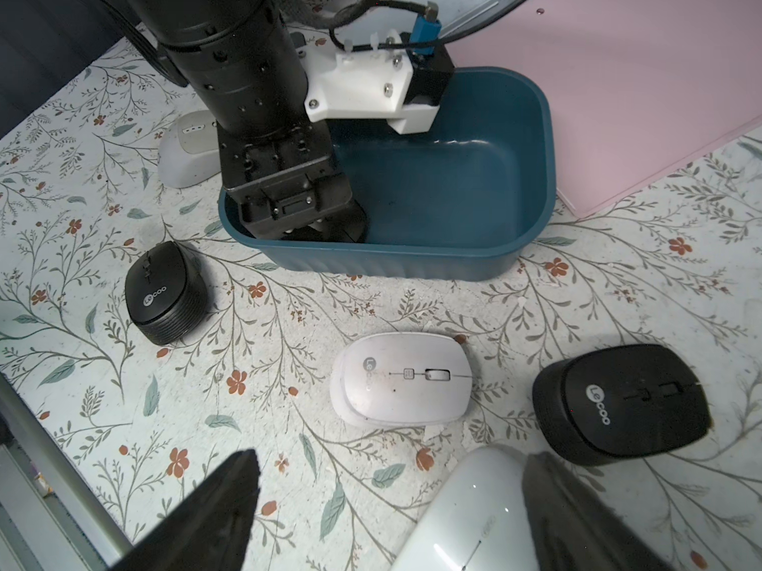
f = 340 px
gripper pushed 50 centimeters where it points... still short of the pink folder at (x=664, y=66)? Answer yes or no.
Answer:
no
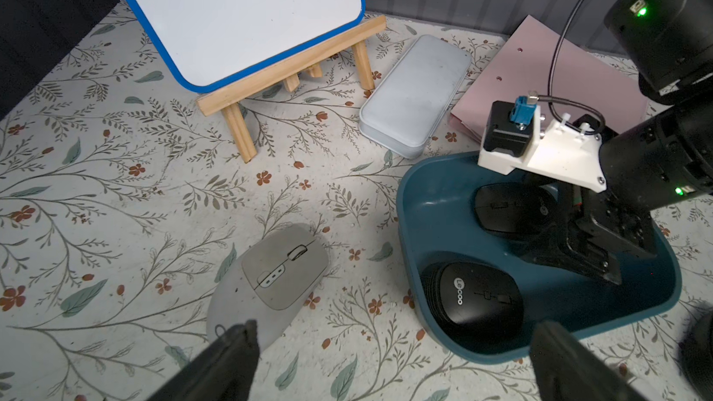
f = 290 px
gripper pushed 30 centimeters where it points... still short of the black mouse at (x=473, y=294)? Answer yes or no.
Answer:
no
